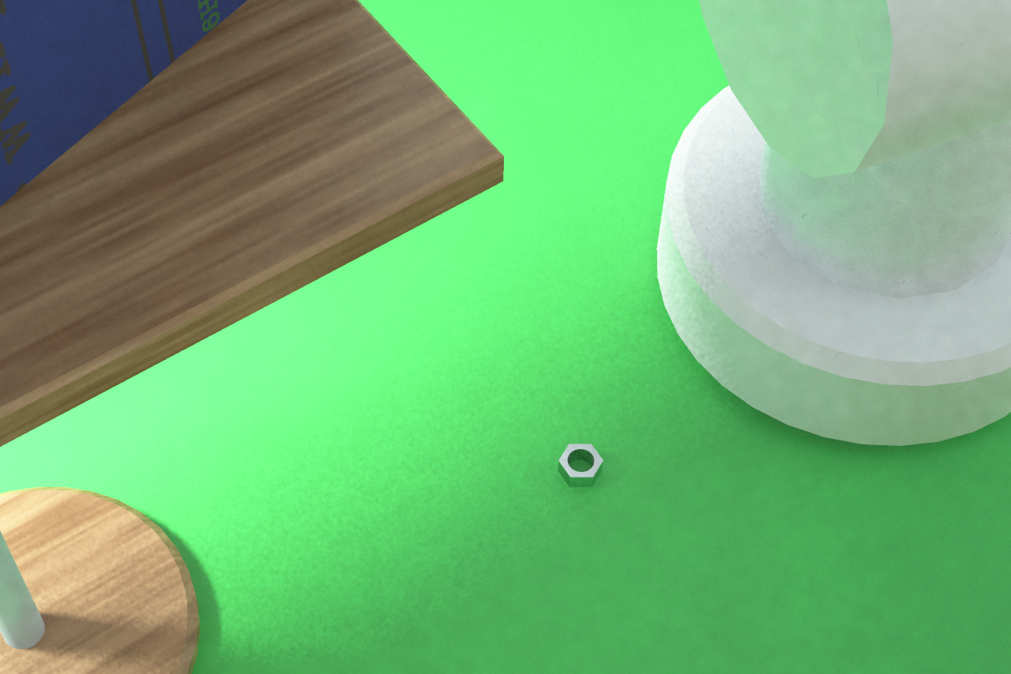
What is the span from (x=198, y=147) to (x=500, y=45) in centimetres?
25.6

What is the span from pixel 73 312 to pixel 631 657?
0.191 m

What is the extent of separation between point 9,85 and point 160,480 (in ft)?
0.623

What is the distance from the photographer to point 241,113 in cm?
26.3

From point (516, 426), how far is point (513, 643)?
0.060m

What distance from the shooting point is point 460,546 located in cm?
40.4

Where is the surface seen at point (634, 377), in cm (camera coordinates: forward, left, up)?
(43.3, -3.4, -1.1)

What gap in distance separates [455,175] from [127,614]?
0.570 ft

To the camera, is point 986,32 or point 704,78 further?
point 704,78

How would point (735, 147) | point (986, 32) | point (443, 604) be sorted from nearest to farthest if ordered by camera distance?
point (986, 32) < point (443, 604) < point (735, 147)

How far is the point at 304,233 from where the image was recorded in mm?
249

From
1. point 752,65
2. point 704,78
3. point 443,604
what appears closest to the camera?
point 752,65

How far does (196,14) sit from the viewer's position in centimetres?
26.6

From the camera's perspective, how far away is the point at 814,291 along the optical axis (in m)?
0.406

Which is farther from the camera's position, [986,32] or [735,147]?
[735,147]

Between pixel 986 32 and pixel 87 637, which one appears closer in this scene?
pixel 986 32

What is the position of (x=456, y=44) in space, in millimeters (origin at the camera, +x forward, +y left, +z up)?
(503, 15, 88)

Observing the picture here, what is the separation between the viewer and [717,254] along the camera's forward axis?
413 millimetres

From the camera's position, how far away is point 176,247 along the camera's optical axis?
0.810 ft

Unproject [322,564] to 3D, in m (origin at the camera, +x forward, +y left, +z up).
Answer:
(0.400, 0.044, -0.055)

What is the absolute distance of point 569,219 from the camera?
46.4 centimetres

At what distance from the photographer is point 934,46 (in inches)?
12.28
